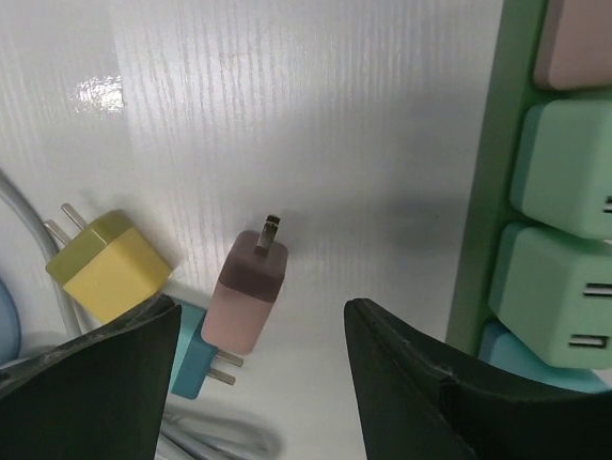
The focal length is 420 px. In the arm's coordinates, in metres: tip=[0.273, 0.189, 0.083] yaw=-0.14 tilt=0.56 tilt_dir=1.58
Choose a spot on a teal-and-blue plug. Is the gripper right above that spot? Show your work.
Teal-and-blue plug: at (195, 355)
Spot straight below the gripper: (268, 274)
Offset right in the image ≈ -0.037 m
Offset up in the image ≈ -0.051 m
Image right, in the arm's axes = (cos(yaw), sin(yaw)) = (cos(-0.14), sin(-0.14)) = (0.990, -0.140)
Image up, in the arm's axes = (-sin(yaw), cos(yaw)) = (0.140, 0.990)
Move = offset right * image right + offset up * image up = -0.037 * (0.990, -0.140) + (-0.051) * (0.140, 0.990) = (-0.044, -0.045) m
New position = tip + move = (0.273, 0.189) + (-0.044, -0.045) = (0.229, 0.144) m
Distance to move = sqrt((-0.044)^2 + (-0.045)^2) = 0.063 m
Lined up (within 0.02 m)? 0.063 >= 0.02, so no
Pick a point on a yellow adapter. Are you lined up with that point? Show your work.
Yellow adapter: at (110, 270)
Spot straight below the gripper: (268, 274)
Offset right in the image ≈ -0.076 m
Offset up in the image ≈ -0.006 m
Image right, in the arm's axes = (cos(yaw), sin(yaw)) = (cos(-0.14), sin(-0.14)) = (0.990, -0.140)
Image up, in the arm's axes = (-sin(yaw), cos(yaw)) = (0.140, 0.990)
Move = offset right * image right + offset up * image up = -0.076 * (0.990, -0.140) + (-0.006) * (0.140, 0.990) = (-0.076, 0.005) m
New position = tip + move = (0.273, 0.189) + (-0.076, 0.005) = (0.197, 0.194) m
Distance to move = sqrt((-0.076)^2 + 0.005^2) = 0.076 m
Lined up (within 0.02 m)? 0.076 >= 0.02, so no
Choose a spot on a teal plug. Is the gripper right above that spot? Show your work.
Teal plug: at (503, 350)
Spot straight below the gripper: (268, 274)
Offset right in the image ≈ 0.095 m
Offset up in the image ≈ -0.024 m
Image right, in the arm's axes = (cos(yaw), sin(yaw)) = (cos(-0.14), sin(-0.14)) = (0.990, -0.140)
Image up, in the arm's axes = (-sin(yaw), cos(yaw)) = (0.140, 0.990)
Move = offset right * image right + offset up * image up = 0.095 * (0.990, -0.140) + (-0.024) * (0.140, 0.990) = (0.091, -0.037) m
New position = tip + move = (0.273, 0.189) + (0.091, -0.037) = (0.364, 0.152) m
Distance to move = sqrt(0.091^2 + (-0.037)^2) = 0.098 m
Lined up (within 0.02 m)? 0.098 >= 0.02, so no
